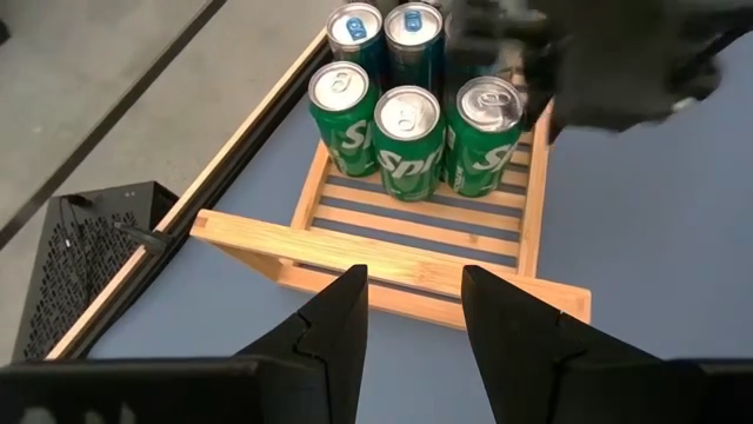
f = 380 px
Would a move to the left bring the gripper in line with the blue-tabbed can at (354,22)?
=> yes
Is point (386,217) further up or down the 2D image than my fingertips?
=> Up.
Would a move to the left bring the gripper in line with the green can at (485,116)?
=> no
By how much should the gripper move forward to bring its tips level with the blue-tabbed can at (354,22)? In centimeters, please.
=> 29.3 cm forward.
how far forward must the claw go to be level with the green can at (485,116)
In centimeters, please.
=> Approx. 22.2 cm.
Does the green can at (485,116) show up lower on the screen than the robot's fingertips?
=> No.
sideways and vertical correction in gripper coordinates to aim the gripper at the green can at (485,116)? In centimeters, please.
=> 7.5 cm right / 2.5 cm up.
